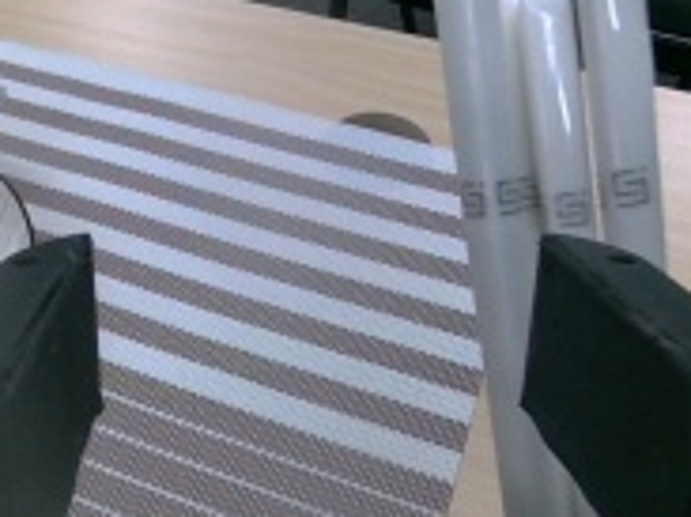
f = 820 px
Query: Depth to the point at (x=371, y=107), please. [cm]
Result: 38.8
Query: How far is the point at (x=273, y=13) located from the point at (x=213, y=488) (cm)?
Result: 26.1
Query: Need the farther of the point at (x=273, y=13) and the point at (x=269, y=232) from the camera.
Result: point at (x=273, y=13)
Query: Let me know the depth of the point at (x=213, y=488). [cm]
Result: 27.1
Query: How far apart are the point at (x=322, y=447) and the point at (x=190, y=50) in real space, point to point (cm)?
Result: 22.4
